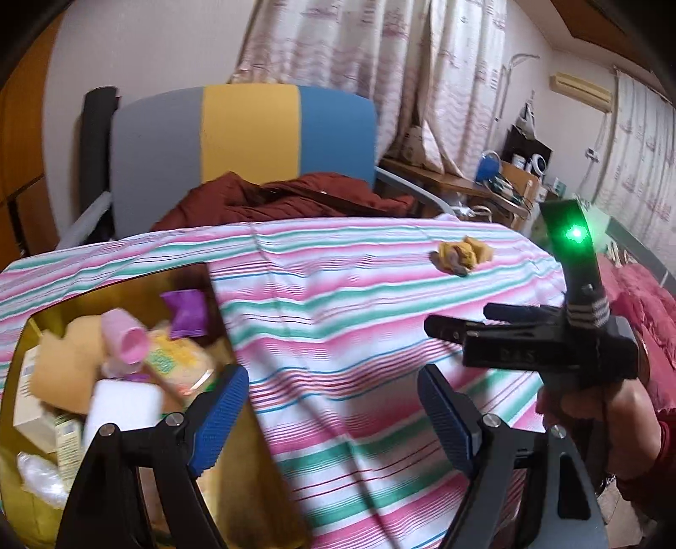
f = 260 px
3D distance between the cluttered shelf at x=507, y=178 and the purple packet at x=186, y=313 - 2601 mm
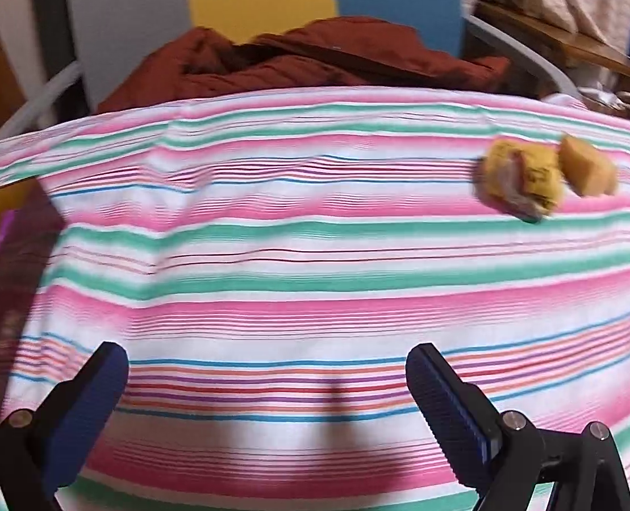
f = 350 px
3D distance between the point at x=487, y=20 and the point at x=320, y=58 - 897 mm
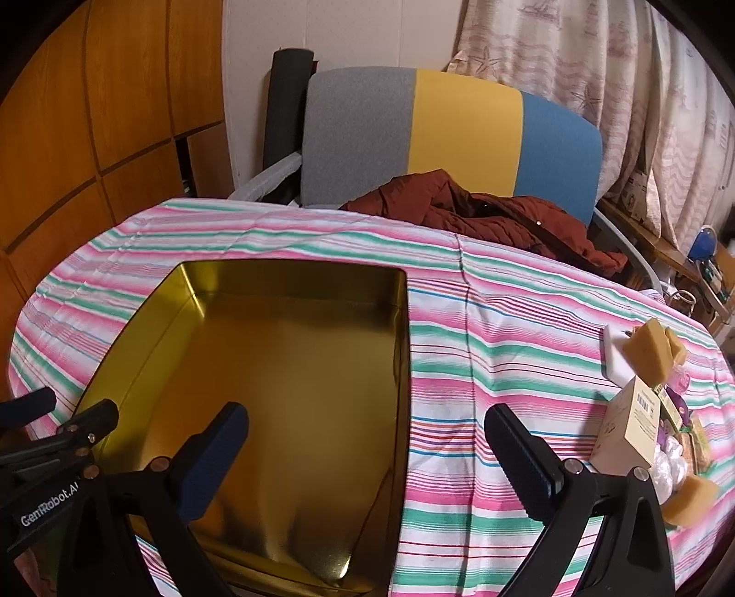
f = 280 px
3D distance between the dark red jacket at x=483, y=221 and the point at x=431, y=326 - 369 mm
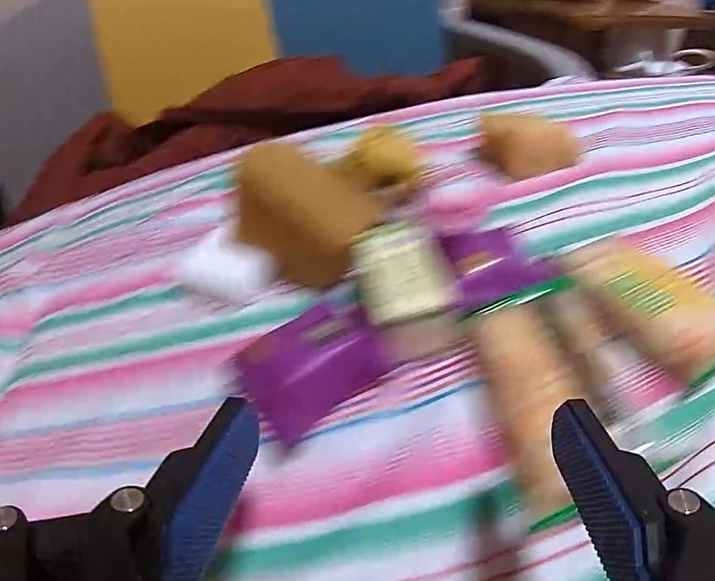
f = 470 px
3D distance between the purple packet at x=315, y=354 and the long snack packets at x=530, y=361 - 85 mm
